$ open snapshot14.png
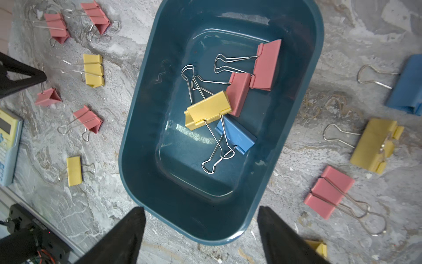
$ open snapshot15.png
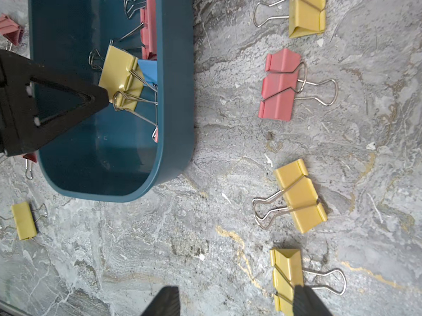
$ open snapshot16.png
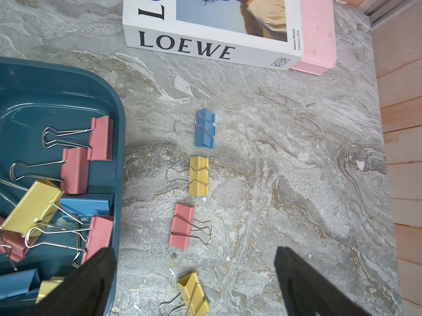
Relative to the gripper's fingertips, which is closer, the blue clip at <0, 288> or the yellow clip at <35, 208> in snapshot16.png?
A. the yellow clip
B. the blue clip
A.

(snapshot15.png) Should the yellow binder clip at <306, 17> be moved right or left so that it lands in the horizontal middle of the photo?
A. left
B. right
A.

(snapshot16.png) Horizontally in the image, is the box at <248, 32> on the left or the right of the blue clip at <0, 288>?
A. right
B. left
A.

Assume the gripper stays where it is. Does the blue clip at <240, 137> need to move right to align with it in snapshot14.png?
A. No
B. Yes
A.

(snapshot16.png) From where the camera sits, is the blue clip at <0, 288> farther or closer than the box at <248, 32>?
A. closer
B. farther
A.

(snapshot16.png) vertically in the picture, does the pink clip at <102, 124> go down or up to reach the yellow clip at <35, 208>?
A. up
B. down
B.

